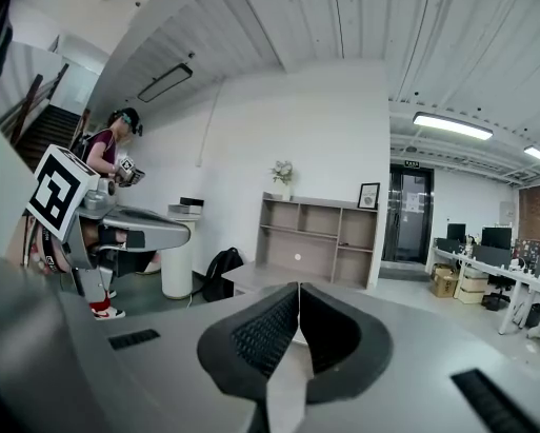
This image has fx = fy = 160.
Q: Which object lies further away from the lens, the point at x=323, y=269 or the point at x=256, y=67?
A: It's the point at x=256, y=67.
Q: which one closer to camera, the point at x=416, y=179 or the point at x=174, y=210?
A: The point at x=174, y=210 is in front.
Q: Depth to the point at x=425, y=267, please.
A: Roughly 8.7 ft from the viewpoint.
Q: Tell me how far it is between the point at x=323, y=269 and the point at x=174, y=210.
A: Roughly 5.3 ft in a straight line.
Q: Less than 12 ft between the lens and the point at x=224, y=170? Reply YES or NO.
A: YES
